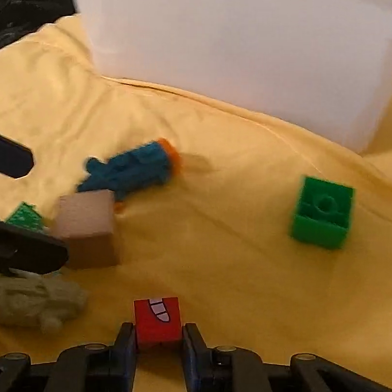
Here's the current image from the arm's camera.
measured depth of the white bin at pixel 240,43 (cm): 19.5
the small red block at pixel 157,321 or the green brick at pixel 321,212 farther away: green brick
the pale toy vehicle at pixel 27,303 distance to camera (cm): 16.0
